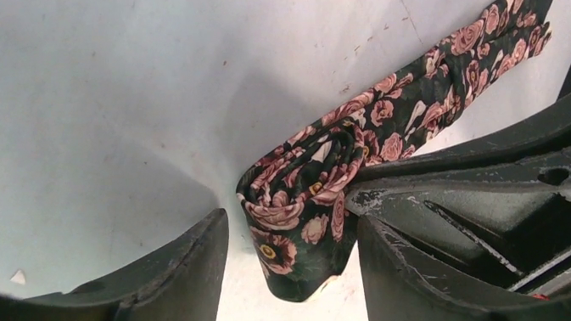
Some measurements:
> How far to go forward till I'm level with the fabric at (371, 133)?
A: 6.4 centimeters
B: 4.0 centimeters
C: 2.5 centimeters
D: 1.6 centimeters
A
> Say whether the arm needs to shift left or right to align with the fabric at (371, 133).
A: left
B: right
B
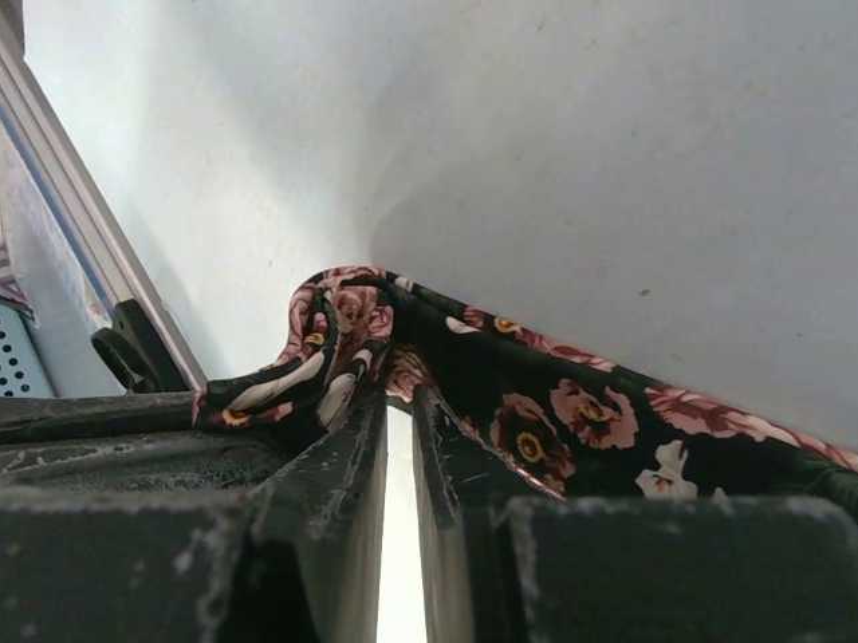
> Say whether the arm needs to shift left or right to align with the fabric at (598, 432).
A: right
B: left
A
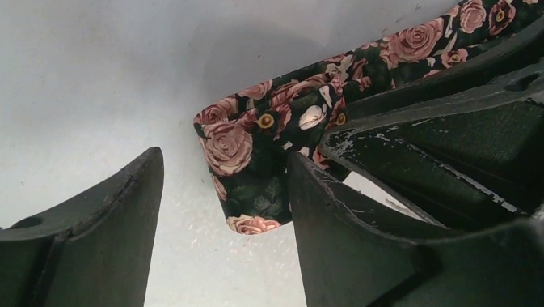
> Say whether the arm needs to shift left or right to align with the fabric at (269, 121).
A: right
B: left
A
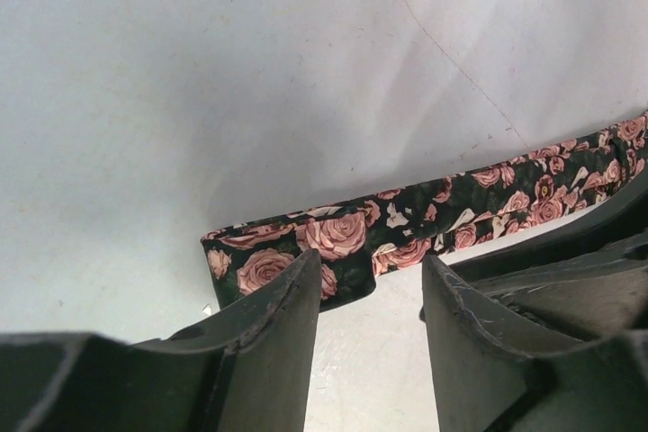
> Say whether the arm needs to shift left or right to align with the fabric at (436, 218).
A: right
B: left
A
